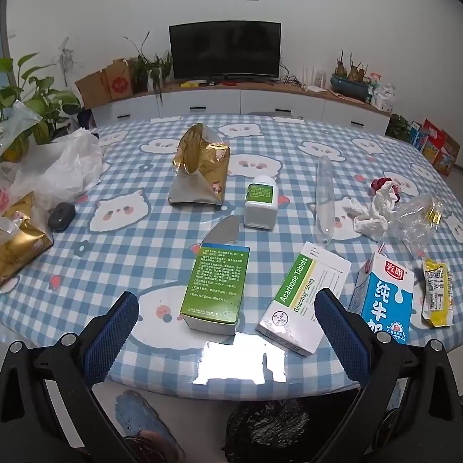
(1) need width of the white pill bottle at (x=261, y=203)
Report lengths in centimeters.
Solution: 3.9 centimeters.
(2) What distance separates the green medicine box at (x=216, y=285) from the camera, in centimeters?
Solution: 18.1 centimeters.
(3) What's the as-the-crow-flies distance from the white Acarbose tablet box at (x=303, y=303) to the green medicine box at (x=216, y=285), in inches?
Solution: 3.4 inches.
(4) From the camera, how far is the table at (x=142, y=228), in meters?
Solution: 0.288 meters.
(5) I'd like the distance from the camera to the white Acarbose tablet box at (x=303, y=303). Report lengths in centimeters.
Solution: 19.5 centimeters.
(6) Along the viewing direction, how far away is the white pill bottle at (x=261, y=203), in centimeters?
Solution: 25.3 centimeters.
